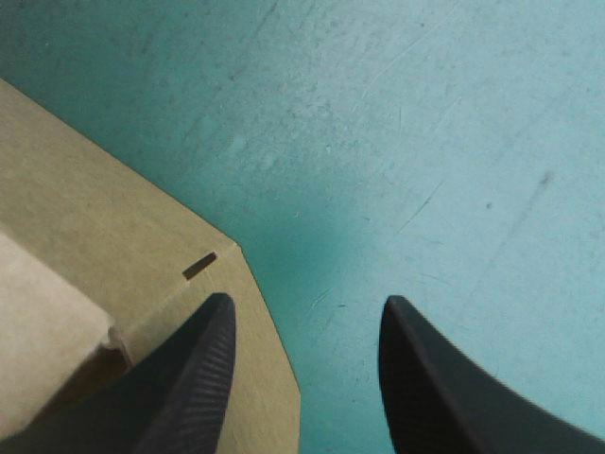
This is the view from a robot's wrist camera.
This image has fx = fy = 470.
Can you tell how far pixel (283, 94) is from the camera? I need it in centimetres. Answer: 27.8 cm
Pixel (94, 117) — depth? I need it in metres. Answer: 0.277 m
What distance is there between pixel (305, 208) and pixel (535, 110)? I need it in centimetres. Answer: 14.8 cm
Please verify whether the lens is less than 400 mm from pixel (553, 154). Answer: yes
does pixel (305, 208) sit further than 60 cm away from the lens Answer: no
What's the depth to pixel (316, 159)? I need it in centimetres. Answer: 27.9 cm
